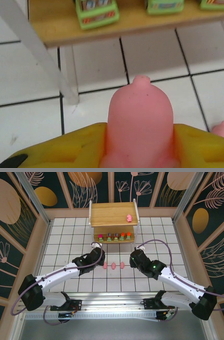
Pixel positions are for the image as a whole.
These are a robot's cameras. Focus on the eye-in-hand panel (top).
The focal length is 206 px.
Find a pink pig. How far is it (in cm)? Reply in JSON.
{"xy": [140, 109], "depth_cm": 7.9}
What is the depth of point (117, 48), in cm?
33.7
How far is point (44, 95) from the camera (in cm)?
29.2
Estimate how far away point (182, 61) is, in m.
0.339
